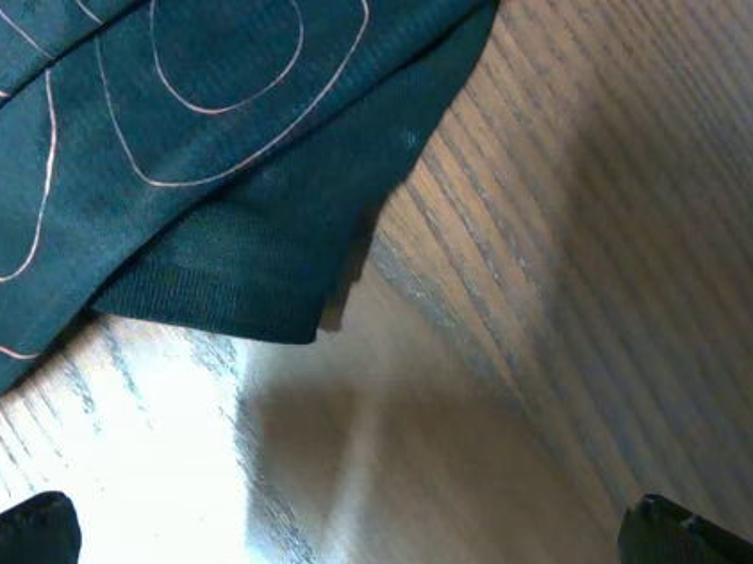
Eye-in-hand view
[request] 2.4 cm forward along the gripper axis — would that still leave it short of the fabric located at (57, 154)?
[reply] yes
[request] Need the left-right offset of the fabric wrt the fingertips. (in cm) Tell me briefly.
[reply] Should be 6.3 cm to the left.
[request] In the end effector frame, what up/down move lines me up with the fabric in cm? Tell me briefly.
[reply] A correction of 5.0 cm up.
